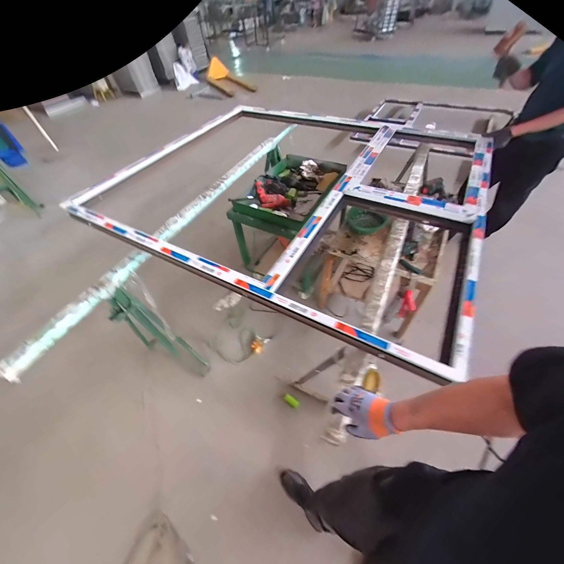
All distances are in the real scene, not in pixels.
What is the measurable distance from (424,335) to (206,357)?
1608mm

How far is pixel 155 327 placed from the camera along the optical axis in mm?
1332

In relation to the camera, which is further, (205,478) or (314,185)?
(314,185)

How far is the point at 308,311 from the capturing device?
77.5 centimetres

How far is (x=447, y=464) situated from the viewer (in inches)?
37.59

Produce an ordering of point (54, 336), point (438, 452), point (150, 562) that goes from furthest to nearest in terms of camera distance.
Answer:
1. point (150, 562)
2. point (438, 452)
3. point (54, 336)

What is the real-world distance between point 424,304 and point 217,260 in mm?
2140

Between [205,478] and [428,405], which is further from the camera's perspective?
[205,478]

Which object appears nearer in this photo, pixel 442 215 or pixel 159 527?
pixel 442 215

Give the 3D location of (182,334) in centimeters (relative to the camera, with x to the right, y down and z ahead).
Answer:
(-85.4, 44.9, 211.3)

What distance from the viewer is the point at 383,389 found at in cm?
100.2

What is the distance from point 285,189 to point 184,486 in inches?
68.35

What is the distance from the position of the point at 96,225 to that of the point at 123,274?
0.358m

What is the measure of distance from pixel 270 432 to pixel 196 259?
1073 mm

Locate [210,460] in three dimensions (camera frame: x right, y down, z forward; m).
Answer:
(-0.388, 0.967, 1.329)

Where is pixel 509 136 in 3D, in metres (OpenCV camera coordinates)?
(1.383, -0.881, 1.490)

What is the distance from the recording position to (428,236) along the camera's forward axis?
4.583ft

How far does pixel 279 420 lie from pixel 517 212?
7.405 ft

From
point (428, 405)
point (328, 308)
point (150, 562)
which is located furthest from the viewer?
point (328, 308)

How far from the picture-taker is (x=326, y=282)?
5.203 ft

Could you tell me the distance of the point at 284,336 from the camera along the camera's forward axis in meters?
1.594

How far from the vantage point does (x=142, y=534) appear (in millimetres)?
1236

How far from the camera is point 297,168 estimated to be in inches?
70.83
